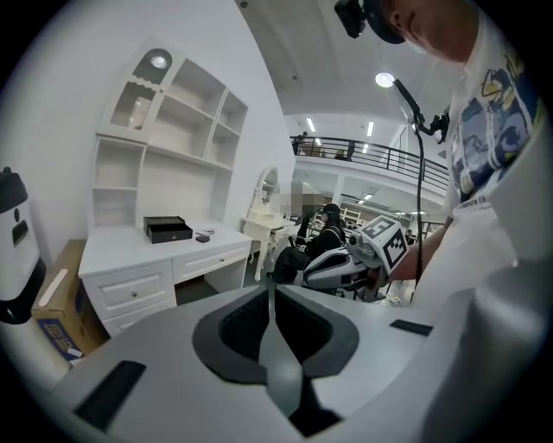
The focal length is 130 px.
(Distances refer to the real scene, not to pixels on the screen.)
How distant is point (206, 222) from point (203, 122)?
839 mm

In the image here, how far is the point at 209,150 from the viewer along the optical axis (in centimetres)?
101.0

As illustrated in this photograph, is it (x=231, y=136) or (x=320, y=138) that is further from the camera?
(x=320, y=138)

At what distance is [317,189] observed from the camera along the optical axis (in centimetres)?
465.8

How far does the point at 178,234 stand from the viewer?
2.054 feet

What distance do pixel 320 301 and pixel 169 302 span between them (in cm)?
78.4

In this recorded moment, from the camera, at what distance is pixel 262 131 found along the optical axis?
1507mm

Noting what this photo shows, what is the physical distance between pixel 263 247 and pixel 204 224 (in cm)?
83.9

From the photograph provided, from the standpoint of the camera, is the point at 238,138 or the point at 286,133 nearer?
the point at 238,138

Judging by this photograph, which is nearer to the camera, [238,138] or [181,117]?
[181,117]

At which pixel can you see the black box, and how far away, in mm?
(167, 227), 654 mm

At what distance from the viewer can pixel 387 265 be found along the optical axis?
0.171 metres

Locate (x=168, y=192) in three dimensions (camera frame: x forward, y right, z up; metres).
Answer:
(0.846, -0.830, 0.235)

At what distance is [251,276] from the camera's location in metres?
1.818

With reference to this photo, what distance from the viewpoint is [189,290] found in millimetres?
1185

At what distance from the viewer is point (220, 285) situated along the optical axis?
4.196ft

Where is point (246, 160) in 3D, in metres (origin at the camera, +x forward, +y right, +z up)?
(1.450, -0.335, 0.738)

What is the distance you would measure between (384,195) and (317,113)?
3905mm
